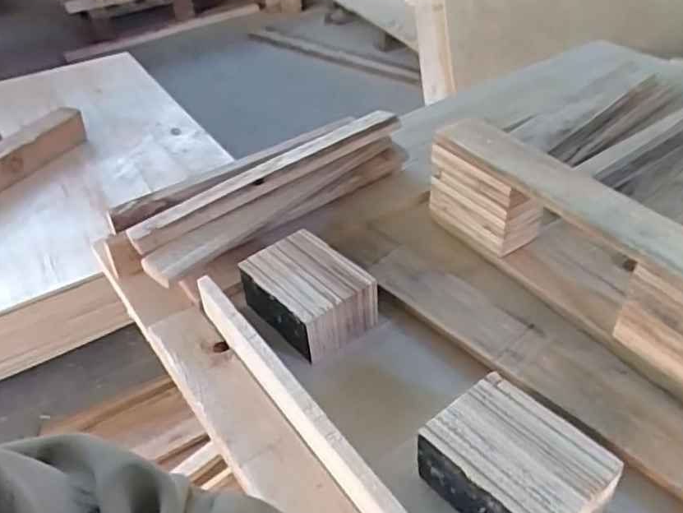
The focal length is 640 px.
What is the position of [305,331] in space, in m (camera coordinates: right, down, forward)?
(-0.034, 0.071, 0.601)

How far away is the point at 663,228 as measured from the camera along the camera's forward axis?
57.8 centimetres

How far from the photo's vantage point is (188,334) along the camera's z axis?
630mm

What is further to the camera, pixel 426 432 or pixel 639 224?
pixel 639 224

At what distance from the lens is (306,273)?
2.095 ft

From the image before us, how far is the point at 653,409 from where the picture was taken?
0.533 metres

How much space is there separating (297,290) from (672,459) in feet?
1.127

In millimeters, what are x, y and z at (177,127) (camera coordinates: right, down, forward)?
(-456, -359, 1747)

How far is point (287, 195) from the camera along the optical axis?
73.9 cm

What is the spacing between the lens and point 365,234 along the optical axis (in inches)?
29.21

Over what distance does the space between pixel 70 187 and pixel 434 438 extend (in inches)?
49.49

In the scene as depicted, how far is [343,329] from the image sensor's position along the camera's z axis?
2.062ft

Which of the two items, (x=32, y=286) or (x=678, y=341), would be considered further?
(x=32, y=286)

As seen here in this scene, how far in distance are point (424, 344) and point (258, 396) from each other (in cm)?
16.8

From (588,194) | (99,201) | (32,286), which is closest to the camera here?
(588,194)

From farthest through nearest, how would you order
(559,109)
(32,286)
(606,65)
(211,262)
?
(32,286)
(606,65)
(559,109)
(211,262)

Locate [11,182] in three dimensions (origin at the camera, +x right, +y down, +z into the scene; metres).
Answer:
(-0.791, -0.179, 1.502)

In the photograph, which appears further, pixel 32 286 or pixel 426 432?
pixel 32 286

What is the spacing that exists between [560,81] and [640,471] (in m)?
0.770

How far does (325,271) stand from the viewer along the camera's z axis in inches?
25.06

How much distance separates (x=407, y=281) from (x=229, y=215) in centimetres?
20.9

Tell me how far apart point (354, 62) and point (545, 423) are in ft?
7.799

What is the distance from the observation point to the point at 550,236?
761mm
